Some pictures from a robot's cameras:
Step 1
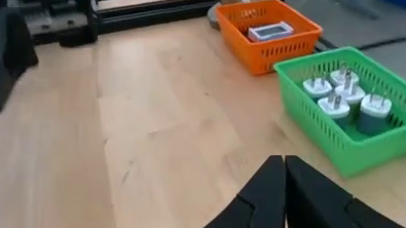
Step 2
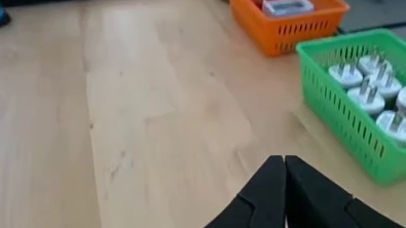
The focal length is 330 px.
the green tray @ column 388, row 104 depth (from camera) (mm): 293
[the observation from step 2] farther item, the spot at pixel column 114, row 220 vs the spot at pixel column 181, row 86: spot at pixel column 181, row 86
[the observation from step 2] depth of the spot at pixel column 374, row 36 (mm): 328
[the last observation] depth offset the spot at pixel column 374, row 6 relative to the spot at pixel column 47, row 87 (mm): 2110
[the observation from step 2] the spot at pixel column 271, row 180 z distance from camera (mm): 82
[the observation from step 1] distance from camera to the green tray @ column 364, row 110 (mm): 333
